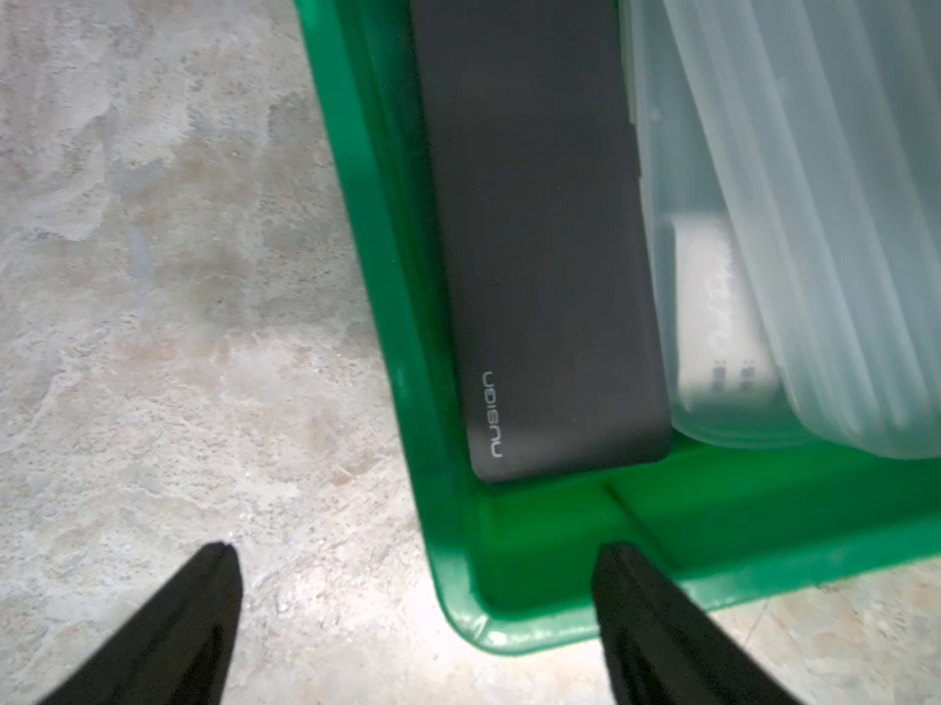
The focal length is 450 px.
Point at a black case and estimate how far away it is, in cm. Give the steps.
Pixel: (534, 158)
Endpoints: (435, 192), (638, 166)
Size in the image = √((638 - 435)² + (192 - 166)²) = 205 px
Real size ≈ 6.9 cm
Distance = focal length · real size / size in the image = 450 · 6.9 / 205 = 15.1 cm
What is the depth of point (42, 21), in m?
0.194
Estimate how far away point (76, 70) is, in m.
0.193
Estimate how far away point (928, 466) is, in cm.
13.3
